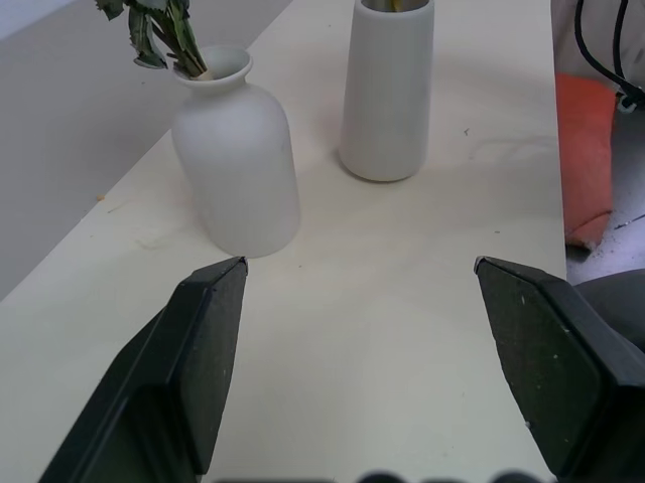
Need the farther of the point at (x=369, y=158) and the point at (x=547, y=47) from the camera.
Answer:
the point at (x=547, y=47)
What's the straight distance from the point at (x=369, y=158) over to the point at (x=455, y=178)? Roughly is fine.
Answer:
8 cm
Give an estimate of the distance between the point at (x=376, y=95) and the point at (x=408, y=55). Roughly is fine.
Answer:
4 cm
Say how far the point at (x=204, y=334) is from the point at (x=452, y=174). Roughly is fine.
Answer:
33 cm
